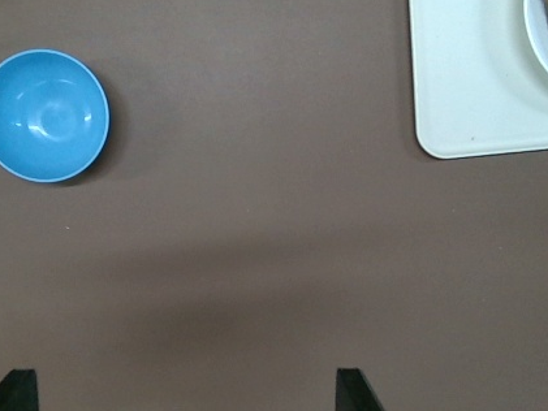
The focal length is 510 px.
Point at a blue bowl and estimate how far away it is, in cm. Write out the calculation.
Location: (43, 108)
Edges: (43, 50), (43, 181)
Size in pixels = 181 - 50 = 131 px
Real size ≈ 13.6 cm
Depth = focal length × real size / size in pixels = 510 × 13.6 / 131 = 52.9 cm
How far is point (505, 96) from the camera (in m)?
0.559
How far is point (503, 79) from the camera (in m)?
0.558
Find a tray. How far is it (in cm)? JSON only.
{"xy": [486, 98], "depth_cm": 55.9}
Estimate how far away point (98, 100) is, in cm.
53.4
